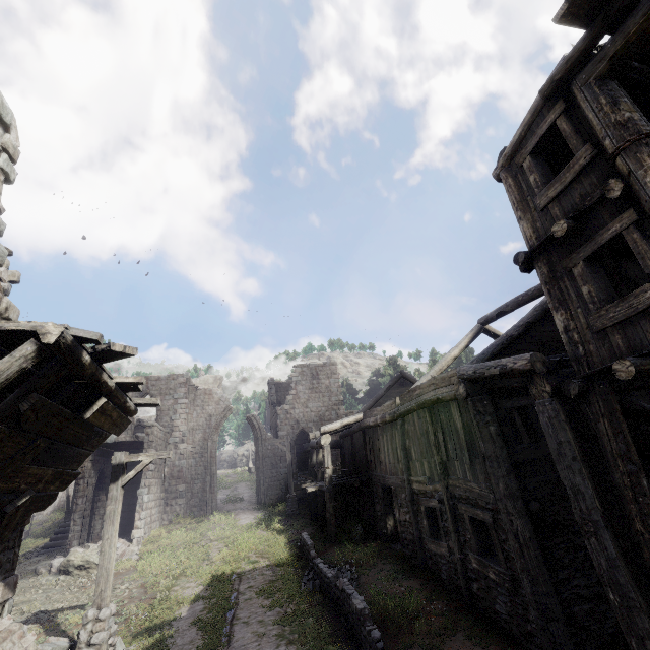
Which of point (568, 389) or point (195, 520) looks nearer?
point (568, 389)

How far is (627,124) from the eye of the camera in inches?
207

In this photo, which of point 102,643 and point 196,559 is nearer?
point 102,643

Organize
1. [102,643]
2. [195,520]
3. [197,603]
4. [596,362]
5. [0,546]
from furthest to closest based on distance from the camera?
[195,520] > [197,603] > [102,643] > [0,546] > [596,362]

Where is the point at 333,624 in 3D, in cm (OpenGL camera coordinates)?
(22, -762, -828)

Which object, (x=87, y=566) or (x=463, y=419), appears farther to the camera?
(x=87, y=566)

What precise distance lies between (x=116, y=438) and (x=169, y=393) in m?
6.66

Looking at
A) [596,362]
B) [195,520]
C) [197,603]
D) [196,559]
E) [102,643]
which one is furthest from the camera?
[195,520]

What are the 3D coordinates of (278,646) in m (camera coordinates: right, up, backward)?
(-1.06, -7.37, -7.45)

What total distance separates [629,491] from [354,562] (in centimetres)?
977

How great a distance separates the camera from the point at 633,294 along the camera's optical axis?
206 inches

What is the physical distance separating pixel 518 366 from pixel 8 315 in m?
10.4

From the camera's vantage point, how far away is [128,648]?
7996 mm

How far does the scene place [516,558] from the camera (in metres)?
6.86

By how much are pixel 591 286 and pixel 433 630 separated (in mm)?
8176

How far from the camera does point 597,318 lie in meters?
5.71

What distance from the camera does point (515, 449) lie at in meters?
7.86

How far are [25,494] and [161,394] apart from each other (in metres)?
21.5

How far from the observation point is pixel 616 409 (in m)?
5.60

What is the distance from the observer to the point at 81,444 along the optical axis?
6918mm

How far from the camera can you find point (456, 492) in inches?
356

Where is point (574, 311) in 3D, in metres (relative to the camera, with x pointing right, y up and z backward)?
(4.77, 0.26, -6.22)

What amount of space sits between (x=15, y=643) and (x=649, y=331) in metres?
12.4
